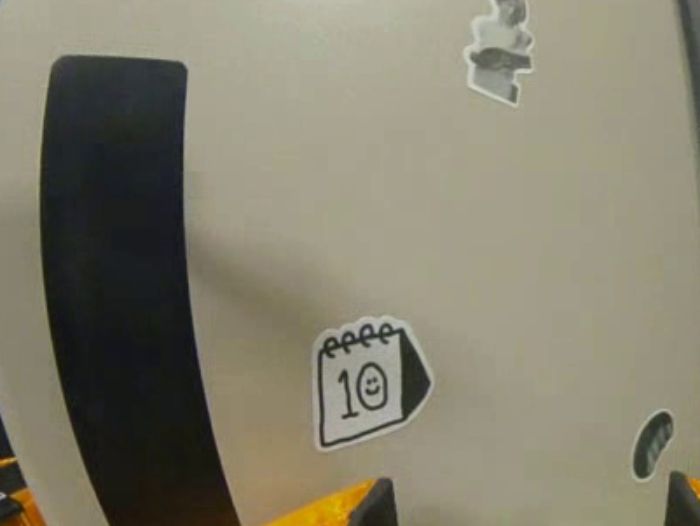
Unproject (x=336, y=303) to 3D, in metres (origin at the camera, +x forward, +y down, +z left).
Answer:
(0.162, 0.013, 0.004)

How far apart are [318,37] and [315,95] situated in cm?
2.1

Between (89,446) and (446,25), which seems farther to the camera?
(446,25)

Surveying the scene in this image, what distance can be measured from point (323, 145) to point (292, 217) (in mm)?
26

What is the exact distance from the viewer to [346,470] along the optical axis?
161mm

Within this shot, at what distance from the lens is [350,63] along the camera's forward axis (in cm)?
16.4

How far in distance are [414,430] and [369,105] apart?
0.119m

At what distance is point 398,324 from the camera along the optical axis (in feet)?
0.569

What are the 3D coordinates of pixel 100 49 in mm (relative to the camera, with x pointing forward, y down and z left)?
(124, -59, 69)

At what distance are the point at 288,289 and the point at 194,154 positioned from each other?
0.048 meters

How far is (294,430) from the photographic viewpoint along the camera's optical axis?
0.501 feet

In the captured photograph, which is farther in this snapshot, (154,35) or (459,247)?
(459,247)

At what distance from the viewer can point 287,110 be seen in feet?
0.505

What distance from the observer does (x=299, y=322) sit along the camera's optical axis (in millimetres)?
156

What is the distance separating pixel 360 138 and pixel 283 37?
0.141 ft

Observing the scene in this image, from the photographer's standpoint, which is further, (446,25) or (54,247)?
(446,25)

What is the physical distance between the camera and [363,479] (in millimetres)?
163

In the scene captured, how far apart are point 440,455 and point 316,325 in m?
0.070

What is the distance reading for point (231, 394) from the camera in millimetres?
143

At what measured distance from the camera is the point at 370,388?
0.167 m

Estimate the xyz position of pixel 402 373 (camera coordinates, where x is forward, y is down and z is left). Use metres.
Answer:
(0.173, 0.040, -0.016)
